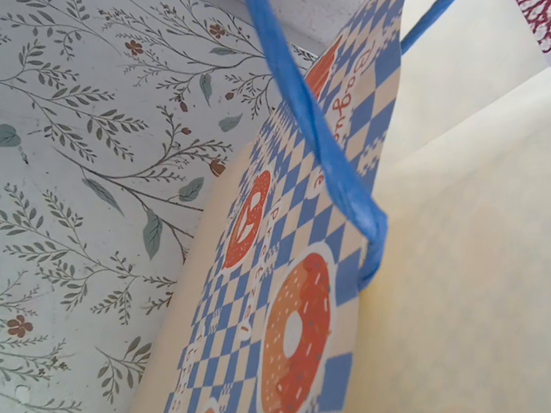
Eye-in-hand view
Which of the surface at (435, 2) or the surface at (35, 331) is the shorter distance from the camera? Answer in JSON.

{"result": "surface at (435, 2)"}

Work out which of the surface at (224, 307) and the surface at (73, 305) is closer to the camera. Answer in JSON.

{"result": "surface at (224, 307)"}

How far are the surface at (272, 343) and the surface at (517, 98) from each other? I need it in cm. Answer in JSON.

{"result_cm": 19}

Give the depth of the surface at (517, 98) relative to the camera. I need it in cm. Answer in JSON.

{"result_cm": 24}

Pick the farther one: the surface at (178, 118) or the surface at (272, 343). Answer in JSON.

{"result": "surface at (178, 118)"}

